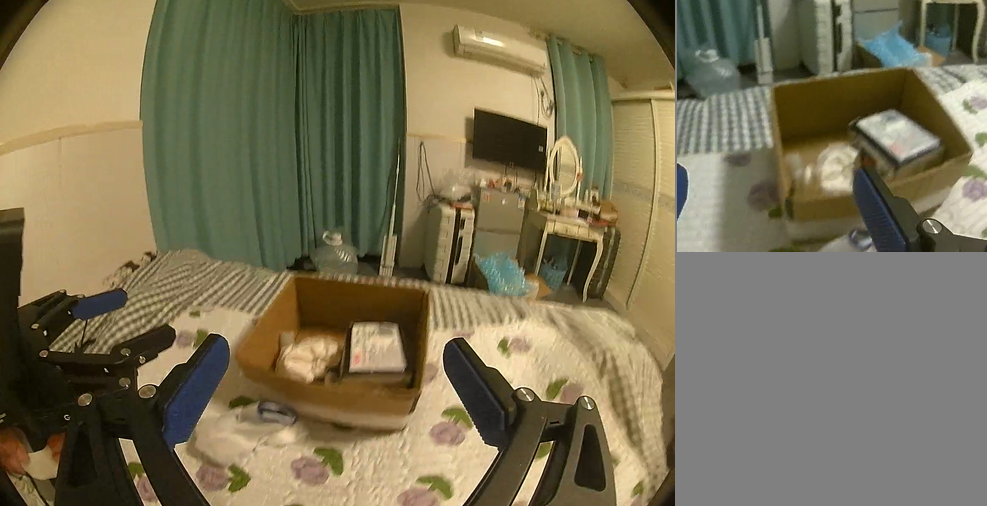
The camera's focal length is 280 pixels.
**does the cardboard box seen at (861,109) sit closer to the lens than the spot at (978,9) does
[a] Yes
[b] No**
a

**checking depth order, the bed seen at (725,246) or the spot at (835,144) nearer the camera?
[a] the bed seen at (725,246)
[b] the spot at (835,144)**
a

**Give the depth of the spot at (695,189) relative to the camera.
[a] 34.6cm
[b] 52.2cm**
a

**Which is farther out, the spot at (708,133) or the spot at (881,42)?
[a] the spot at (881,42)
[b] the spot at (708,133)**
a

